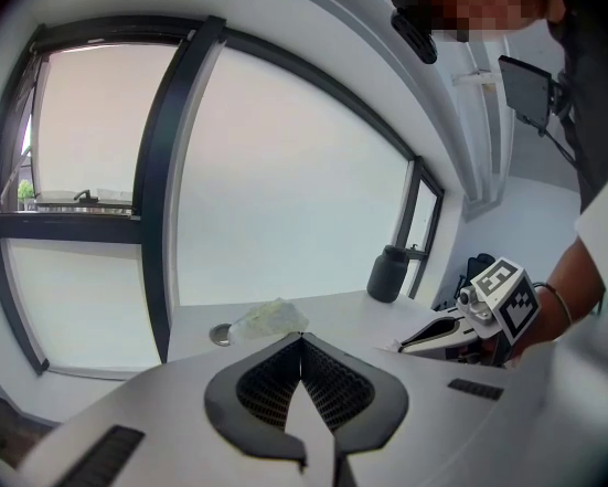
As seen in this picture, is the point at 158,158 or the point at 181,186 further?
the point at 181,186

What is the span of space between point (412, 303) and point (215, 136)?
1089mm

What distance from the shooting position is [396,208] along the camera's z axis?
1339 mm

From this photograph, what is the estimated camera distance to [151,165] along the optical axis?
39.0 centimetres

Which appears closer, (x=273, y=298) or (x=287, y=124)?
(x=287, y=124)

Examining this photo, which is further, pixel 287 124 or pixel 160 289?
pixel 287 124

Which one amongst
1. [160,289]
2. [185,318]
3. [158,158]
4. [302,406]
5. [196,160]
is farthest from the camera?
[196,160]

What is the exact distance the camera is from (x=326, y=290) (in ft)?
3.621

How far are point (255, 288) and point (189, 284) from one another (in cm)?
31.7

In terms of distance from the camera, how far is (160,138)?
15.00 inches

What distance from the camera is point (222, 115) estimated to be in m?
0.531

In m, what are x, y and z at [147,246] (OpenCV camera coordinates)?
(-0.528, 0.005, 0.436)

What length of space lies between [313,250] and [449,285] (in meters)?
2.611

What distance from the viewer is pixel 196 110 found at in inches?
18.60

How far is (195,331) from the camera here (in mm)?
275

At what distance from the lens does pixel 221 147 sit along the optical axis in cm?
56.8

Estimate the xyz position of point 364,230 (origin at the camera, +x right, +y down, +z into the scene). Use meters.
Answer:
(0.434, -0.097, 1.159)

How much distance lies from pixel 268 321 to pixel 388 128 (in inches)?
52.37

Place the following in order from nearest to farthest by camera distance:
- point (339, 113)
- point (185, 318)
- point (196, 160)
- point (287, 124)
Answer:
point (185, 318) < point (196, 160) < point (287, 124) < point (339, 113)

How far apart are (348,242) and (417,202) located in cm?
100.6

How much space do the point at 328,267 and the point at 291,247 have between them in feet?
1.035

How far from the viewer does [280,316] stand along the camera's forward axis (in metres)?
0.301

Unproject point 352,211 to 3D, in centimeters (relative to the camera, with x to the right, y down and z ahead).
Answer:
(31.1, -20.6, 104.3)
